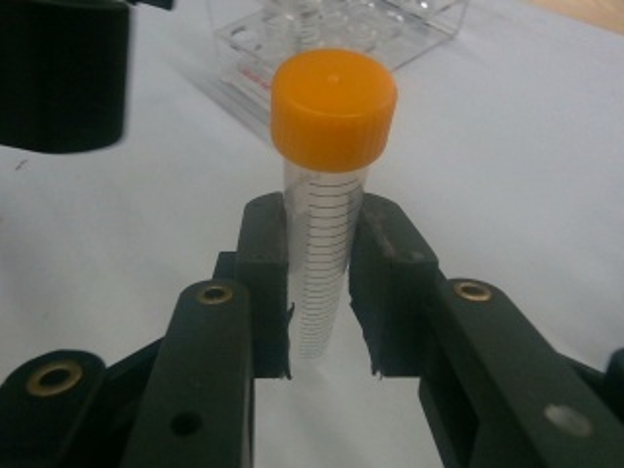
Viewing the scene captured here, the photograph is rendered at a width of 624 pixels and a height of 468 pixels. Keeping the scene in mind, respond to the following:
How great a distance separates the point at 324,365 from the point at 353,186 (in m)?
0.114

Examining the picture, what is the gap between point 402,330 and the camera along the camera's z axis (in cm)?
7.5

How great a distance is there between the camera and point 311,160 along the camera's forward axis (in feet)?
0.207

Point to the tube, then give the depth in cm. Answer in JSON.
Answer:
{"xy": [324, 195], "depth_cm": 7.1}

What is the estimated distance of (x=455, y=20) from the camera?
0.322m

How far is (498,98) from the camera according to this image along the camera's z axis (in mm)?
269

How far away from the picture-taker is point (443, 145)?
9.59 inches

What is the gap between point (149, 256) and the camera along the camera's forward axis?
197mm

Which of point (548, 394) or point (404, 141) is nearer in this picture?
point (548, 394)

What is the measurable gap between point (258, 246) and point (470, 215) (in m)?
0.165

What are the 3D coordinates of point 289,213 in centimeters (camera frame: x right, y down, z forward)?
(-0.4, -0.4, 7.9)

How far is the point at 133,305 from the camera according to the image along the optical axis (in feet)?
0.598

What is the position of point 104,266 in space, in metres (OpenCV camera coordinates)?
(-0.098, 0.015, 0.194)

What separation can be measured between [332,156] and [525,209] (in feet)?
0.610

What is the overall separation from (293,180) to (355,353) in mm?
118

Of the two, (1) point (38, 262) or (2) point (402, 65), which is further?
(2) point (402, 65)

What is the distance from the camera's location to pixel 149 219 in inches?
8.29

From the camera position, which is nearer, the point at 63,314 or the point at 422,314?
the point at 422,314
